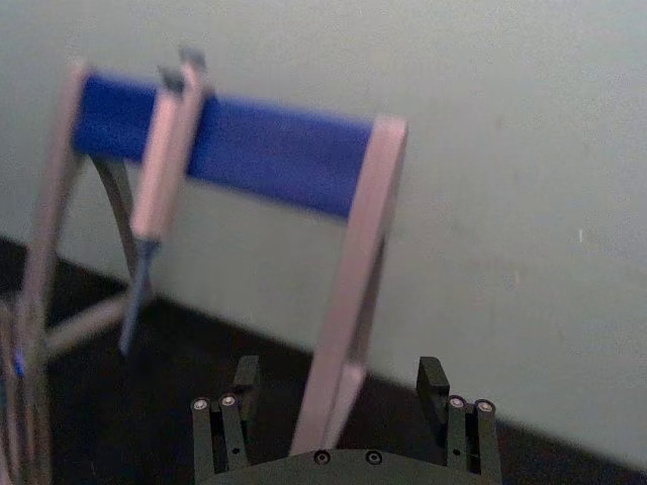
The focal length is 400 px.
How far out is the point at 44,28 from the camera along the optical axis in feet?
1.538

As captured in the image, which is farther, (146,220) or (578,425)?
(578,425)

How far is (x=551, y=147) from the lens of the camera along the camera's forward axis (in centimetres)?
33.2

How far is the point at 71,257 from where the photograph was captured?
570mm

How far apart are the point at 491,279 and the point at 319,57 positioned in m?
0.266

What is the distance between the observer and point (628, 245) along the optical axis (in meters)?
0.334

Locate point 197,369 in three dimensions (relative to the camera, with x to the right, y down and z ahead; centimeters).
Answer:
(-12.8, 13.1, 41.1)

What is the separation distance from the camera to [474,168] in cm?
35.6

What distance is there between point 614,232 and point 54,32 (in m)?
0.628

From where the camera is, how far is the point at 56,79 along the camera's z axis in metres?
0.487

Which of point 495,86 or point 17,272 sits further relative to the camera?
point 17,272

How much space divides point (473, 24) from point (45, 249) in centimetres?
41.7

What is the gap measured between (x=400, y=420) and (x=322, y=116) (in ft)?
0.963

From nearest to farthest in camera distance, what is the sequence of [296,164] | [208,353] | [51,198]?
[296,164], [51,198], [208,353]

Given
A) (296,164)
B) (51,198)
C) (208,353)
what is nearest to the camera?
(296,164)

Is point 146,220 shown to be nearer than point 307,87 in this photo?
Yes

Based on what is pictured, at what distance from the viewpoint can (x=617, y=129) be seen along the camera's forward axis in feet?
1.031

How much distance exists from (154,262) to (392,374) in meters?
0.329

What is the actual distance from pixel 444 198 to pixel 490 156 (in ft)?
0.177

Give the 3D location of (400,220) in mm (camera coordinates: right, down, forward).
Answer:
(78, -22, 391)

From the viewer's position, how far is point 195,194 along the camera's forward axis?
0.466m

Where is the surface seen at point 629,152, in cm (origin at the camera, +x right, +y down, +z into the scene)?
(24.7, -7.3, 31.6)

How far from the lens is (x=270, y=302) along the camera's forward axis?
47.4 cm
